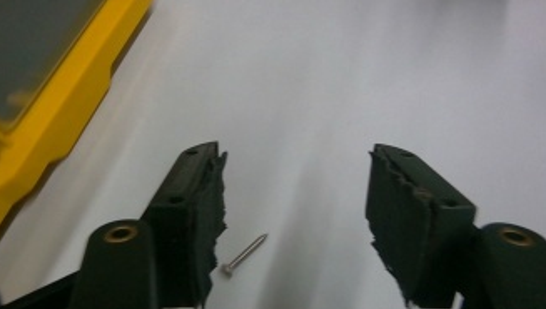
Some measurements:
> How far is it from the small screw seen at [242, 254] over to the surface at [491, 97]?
about 15.5 cm
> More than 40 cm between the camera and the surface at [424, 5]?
nope
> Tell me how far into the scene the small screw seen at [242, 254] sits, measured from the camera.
about 16.0 cm
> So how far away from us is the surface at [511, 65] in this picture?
about 20.6 cm
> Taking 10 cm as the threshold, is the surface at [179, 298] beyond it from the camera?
nope
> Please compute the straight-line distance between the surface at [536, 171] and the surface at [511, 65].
about 6.6 cm
